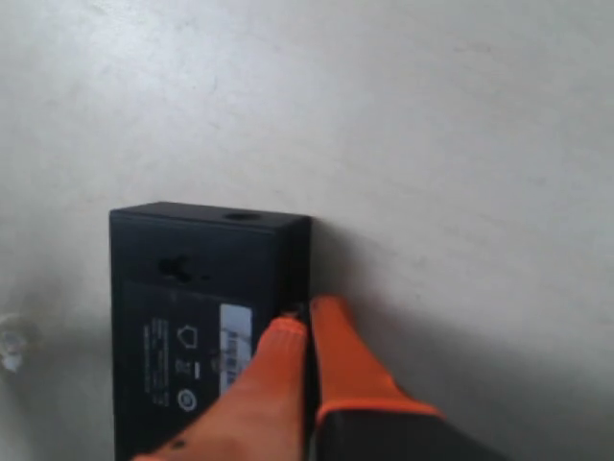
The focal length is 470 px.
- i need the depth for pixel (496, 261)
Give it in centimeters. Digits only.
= 12.3
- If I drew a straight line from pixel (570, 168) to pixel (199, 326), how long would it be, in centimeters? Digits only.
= 9.9
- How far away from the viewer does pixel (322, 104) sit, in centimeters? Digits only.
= 13.7
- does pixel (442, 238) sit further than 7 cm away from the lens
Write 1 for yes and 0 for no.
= 1
